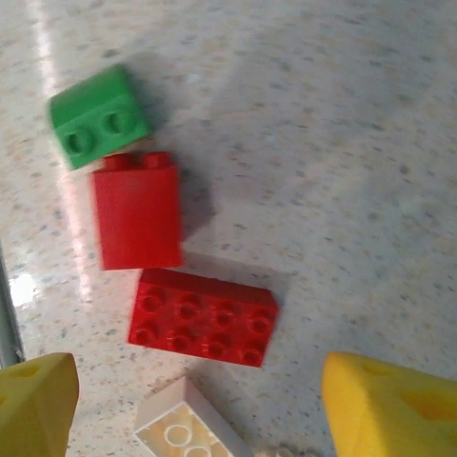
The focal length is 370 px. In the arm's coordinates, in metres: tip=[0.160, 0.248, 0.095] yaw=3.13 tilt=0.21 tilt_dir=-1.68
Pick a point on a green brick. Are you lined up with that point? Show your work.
Green brick: at (98, 116)
Going straight down, the gripper lands at: (193, 260)
Offset right in the picture ≈ -0.034 m
Offset up in the picture ≈ 0.064 m
Picture right, in the arm's axes = (cos(yaw), sin(yaw)) = (cos(3.13), sin(3.13)) = (-1.000, 0.012)
Picture up, in the arm's axes = (-sin(yaw), cos(yaw)) = (-0.012, -1.000)
Move = offset right * picture right + offset up * picture up = -0.034 * (-1.000, 0.012) + 0.064 * (-0.012, -1.000) = (0.033, -0.064) m
Target = tip + move = (0.160, 0.248) + (0.033, -0.064) = (0.193, 0.184) m
Length of the move = sqrt(0.033^2 + (-0.064)^2) = 0.072 m
Lined up (within 0.02 m)? 0.072 >= 0.02, so no
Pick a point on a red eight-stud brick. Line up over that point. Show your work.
Red eight-stud brick: at (203, 316)
Going straight down, the gripper lands at: (193, 260)
Offset right in the picture ≈ 0.004 m
Offset up in the picture ≈ -0.020 m
Picture right, in the arm's axes = (cos(yaw), sin(yaw)) = (cos(3.13), sin(3.13)) = (-1.000, 0.012)
Picture up, in the arm's axes = (-sin(yaw), cos(yaw)) = (-0.012, -1.000)
Move = offset right * picture right + offset up * picture up = 0.004 * (-1.000, 0.012) + (-0.020) * (-0.012, -1.000) = (-0.004, 0.020) m
Target = tip + move = (0.160, 0.248) + (-0.004, 0.020) = (0.156, 0.268) m
Length of the move = sqrt((-0.004)^2 + 0.020^2) = 0.02040 m
Already lined up (within 0.02 m)? 0.02040 >= 0.02, so no
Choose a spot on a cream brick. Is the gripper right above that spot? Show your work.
Cream brick: at (187, 433)
Going straight down, the gripper lands at: (193, 260)
Offset right in the picture ≈ -0.004 m
Offset up in the picture ≈ -0.082 m
Picture right, in the arm's axes = (cos(yaw), sin(yaw)) = (cos(3.13), sin(3.13)) = (-1.000, 0.012)
Picture up, in the arm's axes = (-sin(yaw), cos(yaw)) = (-0.012, -1.000)
Move = offset right * picture right + offset up * picture up = -0.004 * (-1.000, 0.012) + (-0.082) * (-0.012, -1.000) = (0.005, 0.082) m
Target = tip + move = (0.160, 0.248) + (0.005, 0.082) = (0.165, 0.330) m
Length of the move = sqrt(0.005^2 + 0.082^2) = 0.082 m
Lined up (within 0.02 m)? 0.082 >= 0.02, so no
